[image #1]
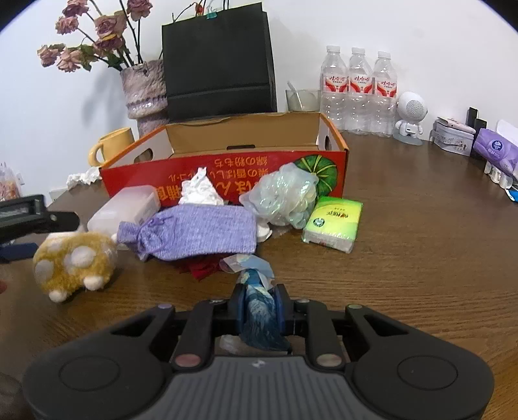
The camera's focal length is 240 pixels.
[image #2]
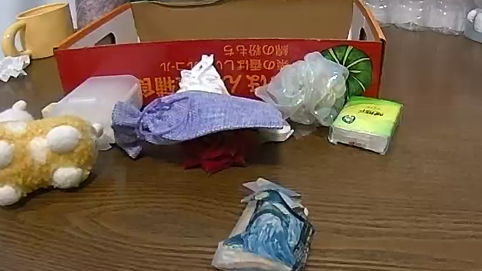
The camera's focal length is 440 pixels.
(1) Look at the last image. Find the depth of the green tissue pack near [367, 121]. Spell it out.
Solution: thirty-five centimetres
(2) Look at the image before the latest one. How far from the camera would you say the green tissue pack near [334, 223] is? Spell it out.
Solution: twenty-two centimetres
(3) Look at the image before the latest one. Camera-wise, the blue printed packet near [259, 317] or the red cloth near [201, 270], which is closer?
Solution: the blue printed packet
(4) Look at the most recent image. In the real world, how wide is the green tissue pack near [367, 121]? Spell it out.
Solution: five centimetres
